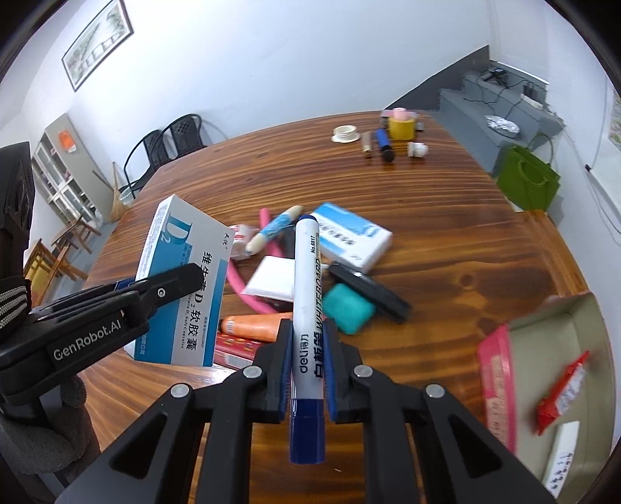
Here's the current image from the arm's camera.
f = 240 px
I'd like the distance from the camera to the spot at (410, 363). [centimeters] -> 20.5 centimetres
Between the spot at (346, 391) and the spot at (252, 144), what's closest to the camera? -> the spot at (346, 391)
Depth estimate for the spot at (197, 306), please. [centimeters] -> 14.9 centimetres
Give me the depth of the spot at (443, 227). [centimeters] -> 29.2 centimetres
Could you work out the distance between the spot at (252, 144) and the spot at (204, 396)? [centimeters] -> 67.9 centimetres
